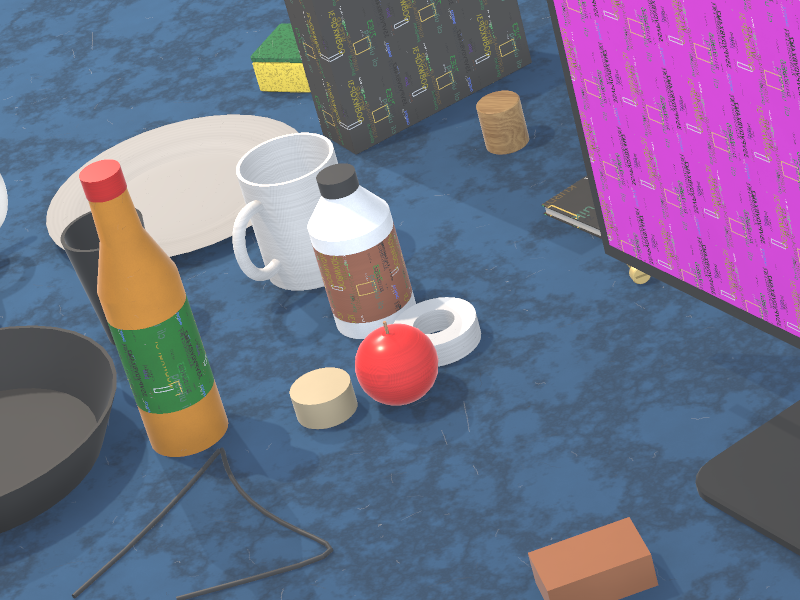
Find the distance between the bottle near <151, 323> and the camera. 1.9 m
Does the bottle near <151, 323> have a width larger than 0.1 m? no
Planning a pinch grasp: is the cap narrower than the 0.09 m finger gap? yes
